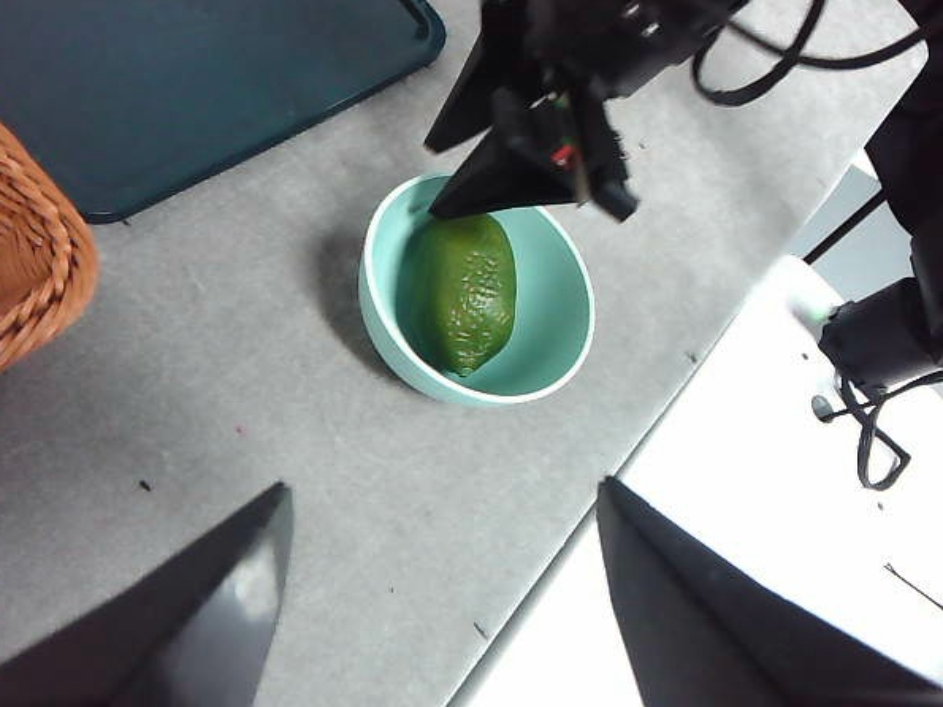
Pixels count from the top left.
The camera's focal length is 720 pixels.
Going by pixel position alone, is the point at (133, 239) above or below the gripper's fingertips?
Above

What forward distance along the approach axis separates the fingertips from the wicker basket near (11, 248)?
15.6 cm

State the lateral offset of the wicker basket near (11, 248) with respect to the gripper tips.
Left by 16.2 cm

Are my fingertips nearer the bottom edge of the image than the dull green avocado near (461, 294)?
Yes

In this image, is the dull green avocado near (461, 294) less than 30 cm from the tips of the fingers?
Yes

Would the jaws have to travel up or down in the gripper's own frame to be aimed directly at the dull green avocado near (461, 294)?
Down

